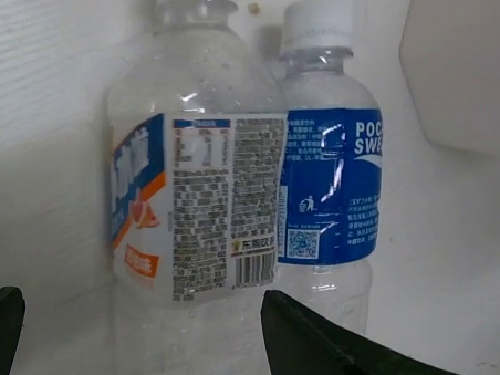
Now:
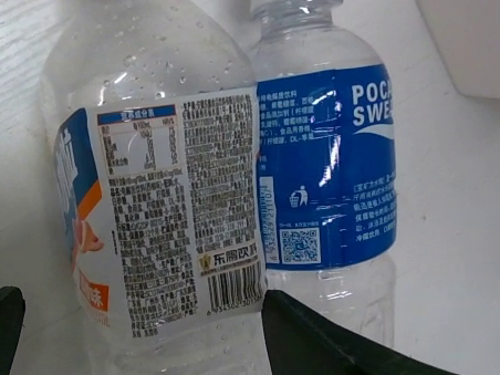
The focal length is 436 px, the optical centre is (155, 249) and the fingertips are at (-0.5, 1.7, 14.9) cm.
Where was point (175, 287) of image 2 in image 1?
[212, 262]
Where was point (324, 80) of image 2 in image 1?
[336, 115]
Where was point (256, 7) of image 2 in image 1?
[285, 51]
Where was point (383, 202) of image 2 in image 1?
[369, 216]
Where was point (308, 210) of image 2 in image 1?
[312, 215]
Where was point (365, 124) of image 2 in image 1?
[363, 153]
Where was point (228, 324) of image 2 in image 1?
[246, 299]
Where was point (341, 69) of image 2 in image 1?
[349, 108]
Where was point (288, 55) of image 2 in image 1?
[310, 93]
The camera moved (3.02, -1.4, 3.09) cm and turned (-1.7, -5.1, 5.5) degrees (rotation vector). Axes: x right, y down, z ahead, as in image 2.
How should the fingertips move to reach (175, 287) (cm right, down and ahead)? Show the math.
In image 1: (212, 262)
Lens distortion: small
With the camera's turn undone = (212, 262) rotated by (1.7, 5.1, -5.5) degrees = (252, 242)
Parallax in x = 252 - 175 = 77 px
Pixels from centre = 252 - 155 = 97 px
Depth = (focal length * move right - pixels from centre * move ahead) / parallax = (436 * 3.02 - 97 * 3.09) / 77 = (1316.72 - 299.73) / 77 = 1016.99 / 77 = 13.2 cm
Right of the camera = (x - centre x) * depth / focal length = (175 - 155) * 13.2 / 436 = 0.6 cm
Down from the camera = (y - centre y) * depth / focal length = (287 - 249) * 13.2 / 436 = 1.2 cm
From the fingertips = (right, down, depth) - fingertips = (0.6, 1.2, 13.2) - (-0.5, 1.7, 14.9) = (1.1, -0.5, -1.7) cm
Between the fingers? maybe
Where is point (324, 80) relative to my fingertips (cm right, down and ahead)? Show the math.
In image 1: (336, 115)
Lens distortion: small
With the camera's turn undone = (336, 115) rotated by (1.7, 5.1, -5.5) degrees = (370, 75)
Parallax in x = 370 - 324 = 46 px
Pixels from centre = 370 - 155 = 215 px
Depth = (focal length * move right - pixels from centre * move ahead) / parallax = (436 * 3.02 - 215 * 3.09) / 46 = (1316.72 - 664.35) / 46 = 652.37 / 46 = 14.2 cm
Right of the camera = (x - centre x) * depth / focal length = (324 - 155) * 14.2 / 436 = 5.5 cm
Down from the camera = (y - centre y) * depth / focal length = (80 - 249) * 14.2 / 436 = -5.5 cm
From the fingertips = (right, down, depth) - fingertips = (5.5, -5.5, 14.2) - (-0.5, 1.7, 14.9) = (6.0, -7.2, -0.7) cm
Between the fingers? no
